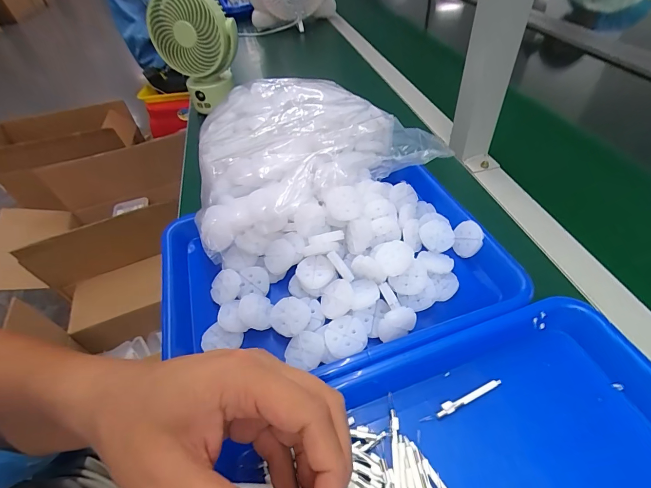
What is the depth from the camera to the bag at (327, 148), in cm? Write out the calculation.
Opposite edges: (208, 255), (436, 137)
True size parallel to the image plane ≈ 34.8 cm
Size in the image = sqrt((436 - 208)^2 + (255 - 137)^2) = 257 px
Focal length ≈ 340 px
Distance from the camera = focal length * true size / size in the image = 340 * 34.8 / 257 = 46.0 cm
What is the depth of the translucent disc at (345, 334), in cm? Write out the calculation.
Opposite edges: (346, 315), (346, 357)
True size parallel to the image plane ≈ 3.7 cm
Size in the image = 357 - 315 = 42 px
Distance from the camera = focal length * true size / size in the image = 340 * 3.7 / 42 = 30.0 cm
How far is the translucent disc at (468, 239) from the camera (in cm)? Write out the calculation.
Opposite edges: (468, 220), (468, 258)
True size parallel to the image plane ≈ 4.0 cm
Size in the image = 258 - 220 = 38 px
Distance from the camera = focal length * true size / size in the image = 340 * 4.0 / 38 = 35.8 cm
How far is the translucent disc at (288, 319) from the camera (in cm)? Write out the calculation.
Opposite edges: (270, 316), (311, 316)
True size parallel to the image plane ≈ 3.8 cm
Size in the image = 311 - 270 = 41 px
Distance from the camera = focal length * true size / size in the image = 340 * 3.8 / 41 = 31.5 cm
